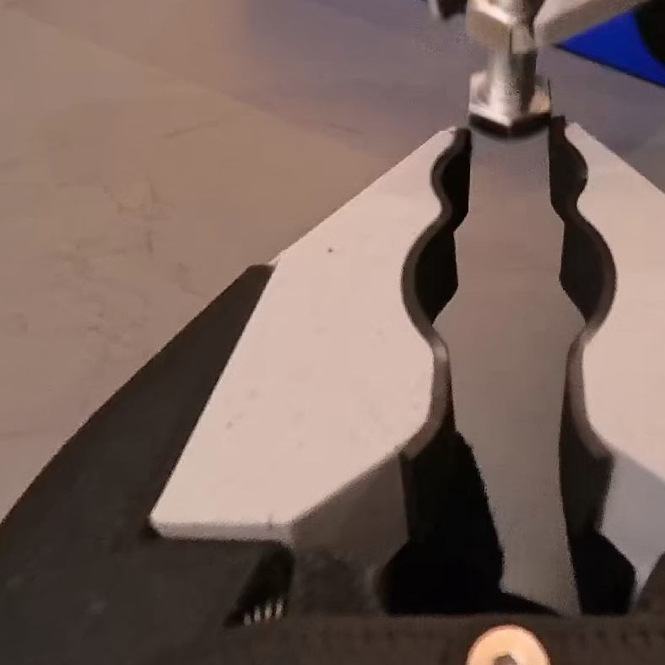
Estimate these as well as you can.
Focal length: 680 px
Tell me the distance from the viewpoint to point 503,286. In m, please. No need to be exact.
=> The distance between the lens and point 503,286 is 0.26 m.
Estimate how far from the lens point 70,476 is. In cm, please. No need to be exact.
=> The distance between the lens and point 70,476 is 8 cm.
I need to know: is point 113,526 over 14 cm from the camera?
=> No.
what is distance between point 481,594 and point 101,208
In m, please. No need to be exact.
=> The segment joining point 481,594 and point 101,208 has a length of 0.19 m.
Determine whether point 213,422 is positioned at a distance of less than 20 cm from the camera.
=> Yes.
